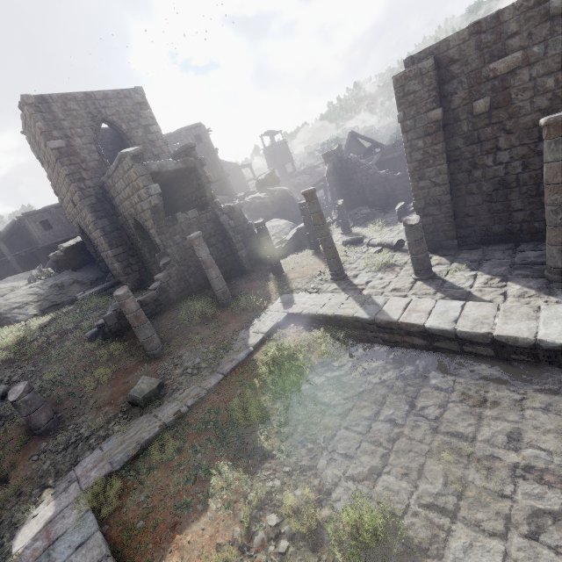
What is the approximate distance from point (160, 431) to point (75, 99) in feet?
55.9

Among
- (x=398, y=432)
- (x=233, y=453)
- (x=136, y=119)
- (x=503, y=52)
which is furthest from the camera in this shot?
(x=136, y=119)

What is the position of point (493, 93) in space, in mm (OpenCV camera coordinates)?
(6465, -5692, 8531)

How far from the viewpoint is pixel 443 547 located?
12.0 feet

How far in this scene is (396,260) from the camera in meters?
11.4

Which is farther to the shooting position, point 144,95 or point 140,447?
point 144,95

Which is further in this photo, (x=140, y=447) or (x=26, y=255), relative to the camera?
(x=26, y=255)

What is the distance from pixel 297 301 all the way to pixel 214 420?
16.6 feet

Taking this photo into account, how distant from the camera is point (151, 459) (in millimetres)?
6480

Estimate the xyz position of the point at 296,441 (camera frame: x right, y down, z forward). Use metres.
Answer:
(0.32, 3.36, 5.89)

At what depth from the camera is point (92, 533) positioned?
5.00 metres

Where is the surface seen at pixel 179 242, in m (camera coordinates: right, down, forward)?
(-4.85, -1.83, 13.44)

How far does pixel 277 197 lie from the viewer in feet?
89.8

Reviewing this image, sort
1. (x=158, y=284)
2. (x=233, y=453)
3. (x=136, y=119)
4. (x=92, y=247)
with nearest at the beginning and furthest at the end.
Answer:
1. (x=233, y=453)
2. (x=158, y=284)
3. (x=136, y=119)
4. (x=92, y=247)

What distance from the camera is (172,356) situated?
974 centimetres

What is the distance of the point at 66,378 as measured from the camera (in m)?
9.66

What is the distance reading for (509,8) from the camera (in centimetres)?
759

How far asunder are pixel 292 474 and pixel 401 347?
408 centimetres

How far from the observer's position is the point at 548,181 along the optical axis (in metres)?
6.55

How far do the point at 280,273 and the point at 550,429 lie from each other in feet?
36.5

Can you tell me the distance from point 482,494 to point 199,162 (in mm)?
15187

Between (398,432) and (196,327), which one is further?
(196,327)

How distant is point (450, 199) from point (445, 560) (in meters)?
10.3
